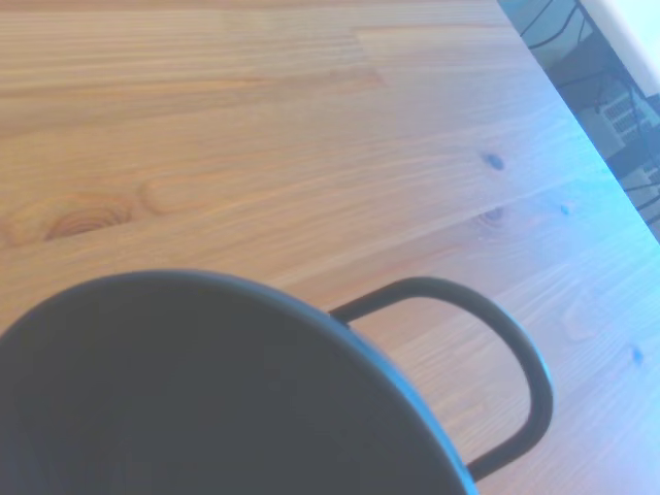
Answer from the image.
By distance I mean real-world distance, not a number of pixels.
[request] Compute the norm of the vector from the point at (505, 425) to the point at (160, 176). A rough figure will do.
[reply] 197 millimetres.
[request] What's the depth to the point at (434, 116)? A rough figure will do.
[reply] 391 millimetres.
[request] Tell me if the point at (160, 176) is farther away than the point at (185, 31).
[reply] No.
[request] Camera distance of the point at (499, 106)? A rough figure will do.
[reply] 434 millimetres.
[request] What's the distance from my viewpoint to the point at (505, 425)? A rough figure will do.
[reply] 306 millimetres.
[request] Roughly how far is the point at (185, 31) from the point at (456, 233) in the actual scene? A rough figure will do.
[reply] 176 millimetres.
[request] Tell me the distance from the camera to the point at (235, 86). A rough figure will do.
[reply] 314 millimetres.
